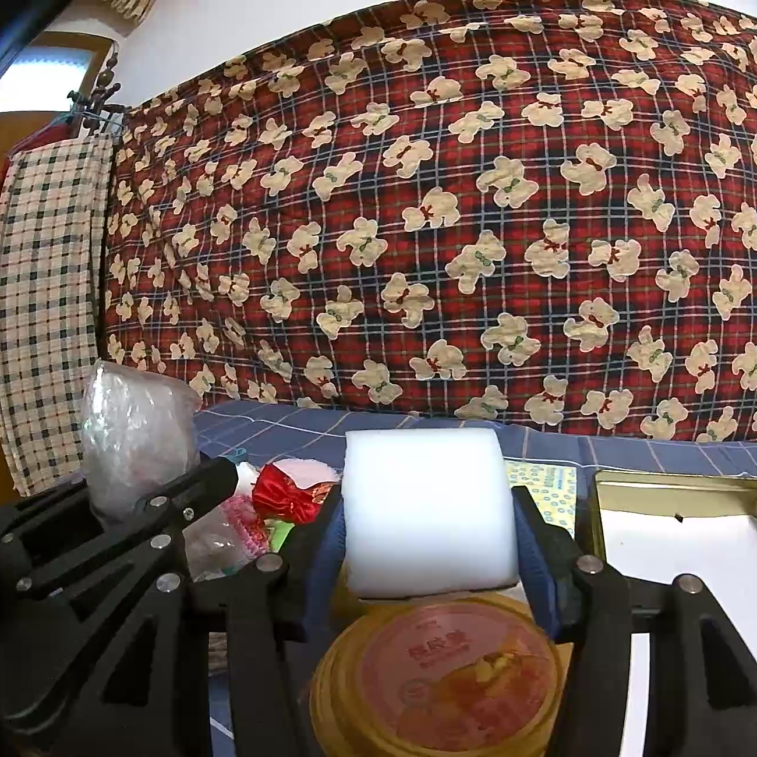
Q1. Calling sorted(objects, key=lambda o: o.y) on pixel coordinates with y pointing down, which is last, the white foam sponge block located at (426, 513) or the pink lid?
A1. the pink lid

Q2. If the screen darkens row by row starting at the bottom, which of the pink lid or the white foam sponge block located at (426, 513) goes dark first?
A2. the pink lid

